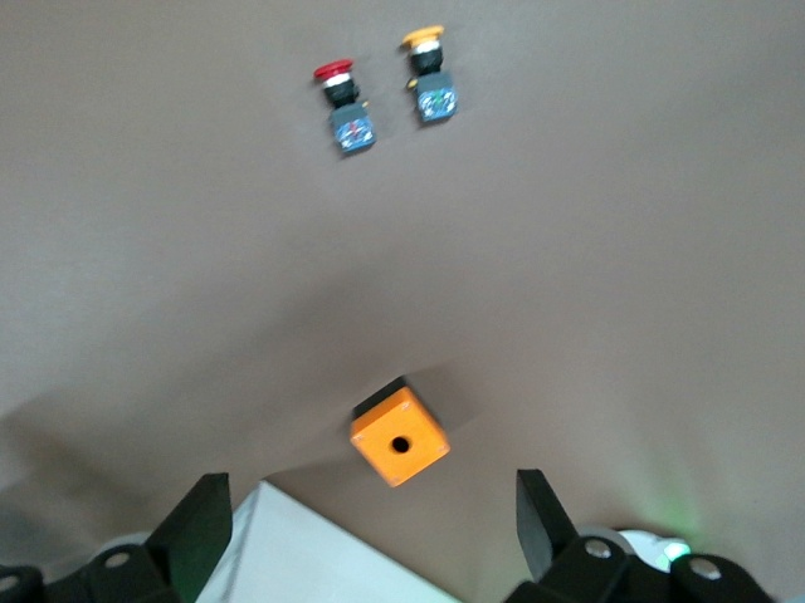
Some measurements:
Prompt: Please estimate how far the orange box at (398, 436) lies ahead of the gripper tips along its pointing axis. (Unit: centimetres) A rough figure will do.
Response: 34 cm ahead.

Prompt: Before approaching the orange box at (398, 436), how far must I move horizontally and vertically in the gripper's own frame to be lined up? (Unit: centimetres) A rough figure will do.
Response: You'd move 1 cm to the right and 12 cm down.

